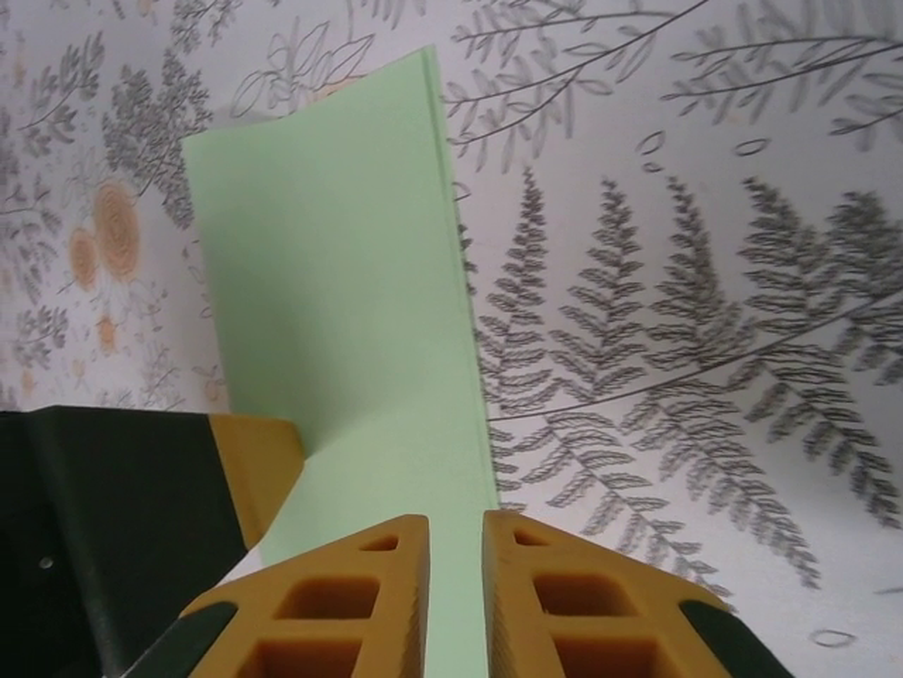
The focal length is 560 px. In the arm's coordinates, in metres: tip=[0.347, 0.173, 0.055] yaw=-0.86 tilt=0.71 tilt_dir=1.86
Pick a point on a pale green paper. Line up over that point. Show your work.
Pale green paper: at (325, 205)
Going straight down, the gripper lands at: (568, 462)
Error right in the image ≈ -0.076 m
Error up in the image ≈ 0.059 m
Image right, in the arm's axes = (cos(yaw), sin(yaw)) = (cos(-0.86), sin(-0.86)) = (0.652, -0.758)
Image up, in the arm's axes = (-sin(yaw), cos(yaw)) = (0.758, 0.652)
Move = error right × image right + error up × image up = -0.076 × (0.652, -0.758) + 0.059 × (0.758, 0.652) = (-0.005, 0.096) m
Goal = tip + move = (0.347, 0.173) + (-0.005, 0.096) = (0.342, 0.269) m
Length of the move = √((-0.005)² + 0.096²) = 0.096 m
Lined up already (within 0.02 m)? 0.096 ≥ 0.02, so no
